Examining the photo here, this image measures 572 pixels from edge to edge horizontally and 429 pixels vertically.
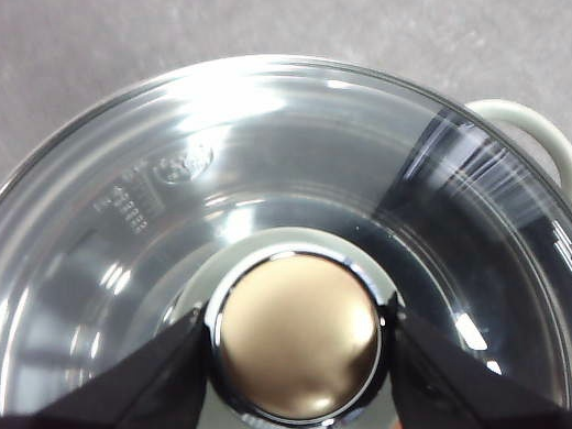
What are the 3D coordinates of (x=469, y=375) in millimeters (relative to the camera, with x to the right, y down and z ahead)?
(38, 33, 102)

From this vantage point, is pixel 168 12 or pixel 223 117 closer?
pixel 223 117

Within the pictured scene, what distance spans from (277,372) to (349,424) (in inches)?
0.99

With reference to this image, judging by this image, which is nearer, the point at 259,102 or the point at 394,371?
the point at 394,371

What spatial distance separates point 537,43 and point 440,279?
26.8 centimetres

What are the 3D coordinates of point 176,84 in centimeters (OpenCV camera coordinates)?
(-4.4, -5.3, 20.4)

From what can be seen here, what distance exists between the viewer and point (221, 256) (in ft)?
0.471

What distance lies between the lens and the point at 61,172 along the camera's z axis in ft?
0.637

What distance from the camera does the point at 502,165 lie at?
0.204 m

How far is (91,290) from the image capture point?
0.209 metres

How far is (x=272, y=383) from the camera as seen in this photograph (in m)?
0.117

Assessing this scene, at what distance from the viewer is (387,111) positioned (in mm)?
211

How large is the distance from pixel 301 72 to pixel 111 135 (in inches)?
3.18

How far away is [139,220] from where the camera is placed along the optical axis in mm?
215

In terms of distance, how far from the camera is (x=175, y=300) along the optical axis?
219mm

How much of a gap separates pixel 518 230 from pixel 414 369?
11.2cm

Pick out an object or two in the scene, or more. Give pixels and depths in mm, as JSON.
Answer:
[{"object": "pot side handle", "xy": [538, 135], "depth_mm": 233}]
